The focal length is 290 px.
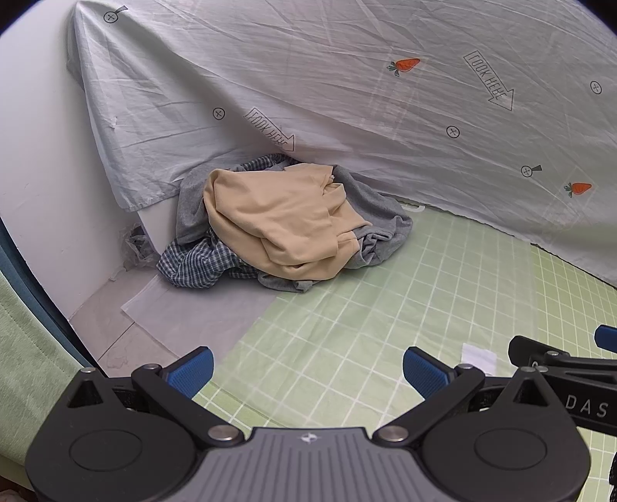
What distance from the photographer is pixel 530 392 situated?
69 millimetres

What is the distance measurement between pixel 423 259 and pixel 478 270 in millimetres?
111

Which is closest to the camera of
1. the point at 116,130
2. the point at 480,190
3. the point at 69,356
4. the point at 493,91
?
the point at 69,356

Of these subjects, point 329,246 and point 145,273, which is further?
point 145,273

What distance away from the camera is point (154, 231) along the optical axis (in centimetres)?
46.4

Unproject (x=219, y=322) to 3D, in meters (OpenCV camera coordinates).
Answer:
(-0.132, 0.062, 0.415)

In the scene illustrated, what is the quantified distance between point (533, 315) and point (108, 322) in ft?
2.47

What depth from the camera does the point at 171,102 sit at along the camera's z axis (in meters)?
0.41

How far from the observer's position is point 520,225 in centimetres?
53.6

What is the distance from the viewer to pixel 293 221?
43.9 cm

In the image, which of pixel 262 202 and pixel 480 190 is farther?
pixel 480 190

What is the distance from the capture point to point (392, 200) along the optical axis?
0.61 metres

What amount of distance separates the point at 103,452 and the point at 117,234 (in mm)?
570

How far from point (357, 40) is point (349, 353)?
1.993 ft

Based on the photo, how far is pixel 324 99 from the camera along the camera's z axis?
0.53 m

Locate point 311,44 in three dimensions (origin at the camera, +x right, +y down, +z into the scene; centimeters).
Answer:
(0.8, -49.5, 45.0)

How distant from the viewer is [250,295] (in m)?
0.45

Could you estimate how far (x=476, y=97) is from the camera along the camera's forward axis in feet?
1.41

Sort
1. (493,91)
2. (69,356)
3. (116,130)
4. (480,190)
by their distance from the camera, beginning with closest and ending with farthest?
(69,356) → (116,130) → (493,91) → (480,190)

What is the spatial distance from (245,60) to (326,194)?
33.2 centimetres

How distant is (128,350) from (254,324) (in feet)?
0.69

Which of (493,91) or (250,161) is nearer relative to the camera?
(493,91)

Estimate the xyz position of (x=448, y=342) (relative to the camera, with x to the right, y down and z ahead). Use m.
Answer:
(0.201, 0.087, 0.371)
